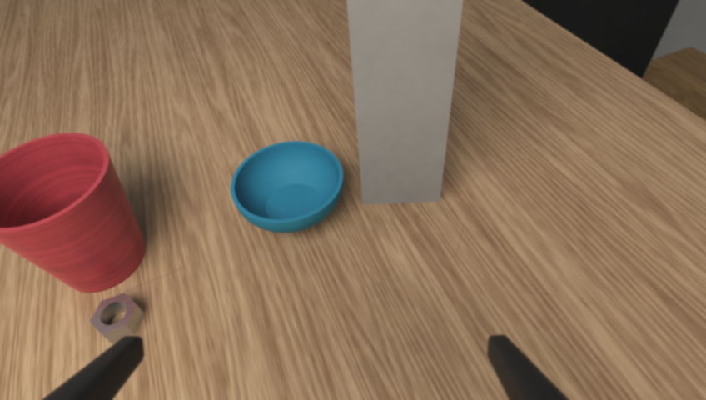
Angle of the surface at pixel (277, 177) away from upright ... 50°
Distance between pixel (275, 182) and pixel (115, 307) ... 14 cm
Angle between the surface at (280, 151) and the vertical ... 7°
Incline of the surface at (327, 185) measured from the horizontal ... 44°
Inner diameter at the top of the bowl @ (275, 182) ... 8 cm
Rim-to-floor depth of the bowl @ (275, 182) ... 3 cm
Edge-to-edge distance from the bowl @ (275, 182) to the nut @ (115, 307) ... 9 cm
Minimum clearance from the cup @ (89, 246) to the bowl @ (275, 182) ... 7 cm
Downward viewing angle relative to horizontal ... 48°
